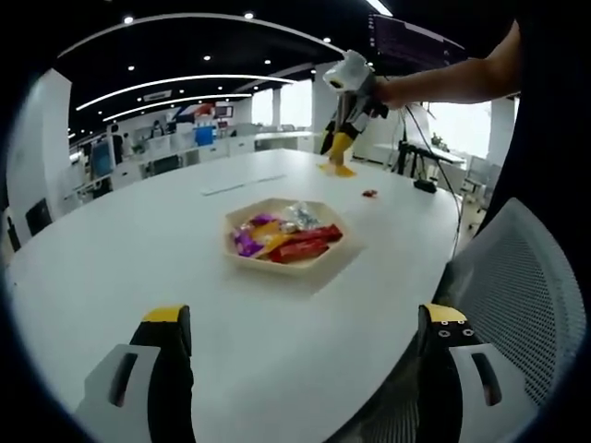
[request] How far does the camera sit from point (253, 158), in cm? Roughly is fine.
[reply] 103
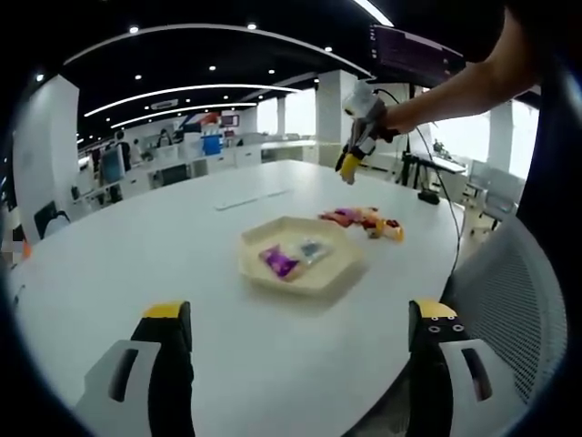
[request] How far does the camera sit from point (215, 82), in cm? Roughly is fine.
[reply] 398
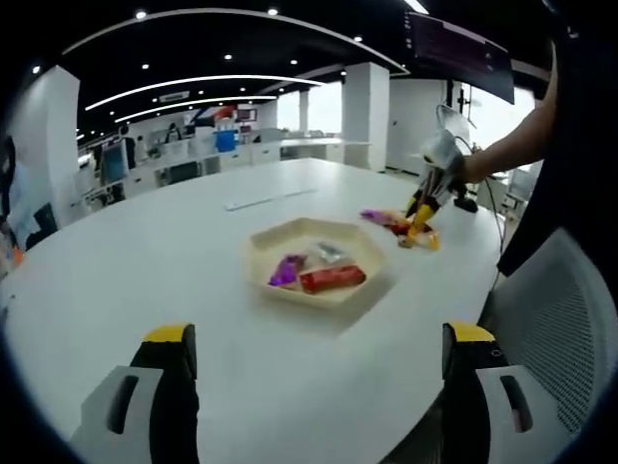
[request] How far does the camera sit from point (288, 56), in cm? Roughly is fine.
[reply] 343
